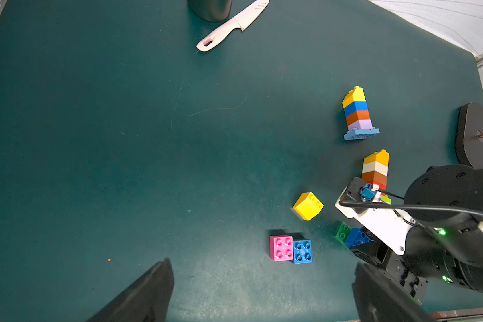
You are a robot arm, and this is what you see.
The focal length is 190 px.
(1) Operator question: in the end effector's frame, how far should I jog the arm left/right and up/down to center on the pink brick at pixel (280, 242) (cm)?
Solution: Right: 2.6 cm; down: 14.1 cm.
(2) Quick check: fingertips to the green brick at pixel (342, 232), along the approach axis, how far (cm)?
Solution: 18.9 cm.
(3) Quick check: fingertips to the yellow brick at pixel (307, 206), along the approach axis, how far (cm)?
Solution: 18.8 cm.
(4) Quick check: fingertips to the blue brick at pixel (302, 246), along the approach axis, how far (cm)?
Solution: 15.8 cm.
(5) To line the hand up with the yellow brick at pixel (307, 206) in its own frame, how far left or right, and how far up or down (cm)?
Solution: Right: 7.0 cm; down: 10.5 cm.
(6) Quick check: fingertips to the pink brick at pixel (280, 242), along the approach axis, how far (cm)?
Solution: 15.2 cm.
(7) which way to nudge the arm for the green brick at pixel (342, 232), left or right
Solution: Right.
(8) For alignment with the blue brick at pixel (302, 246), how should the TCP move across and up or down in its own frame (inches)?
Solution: Right: 2.4 in; down: 6.1 in.
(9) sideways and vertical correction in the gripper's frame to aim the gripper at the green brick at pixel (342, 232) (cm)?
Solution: Right: 13.6 cm; down: 15.9 cm.
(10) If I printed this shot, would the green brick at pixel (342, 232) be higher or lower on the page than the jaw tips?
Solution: Higher.
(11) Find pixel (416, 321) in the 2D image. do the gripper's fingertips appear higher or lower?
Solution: Higher.
